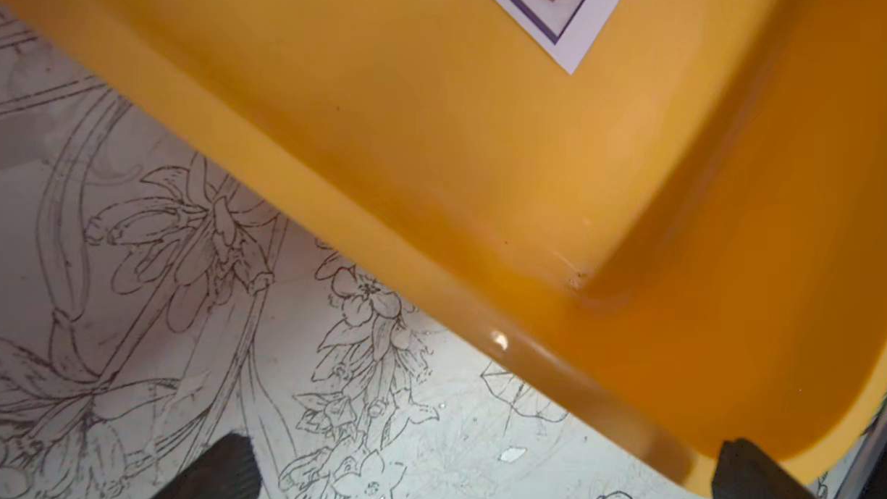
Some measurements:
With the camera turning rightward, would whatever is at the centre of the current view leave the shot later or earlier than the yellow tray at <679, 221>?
Earlier
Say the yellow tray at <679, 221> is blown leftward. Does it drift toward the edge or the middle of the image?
The middle
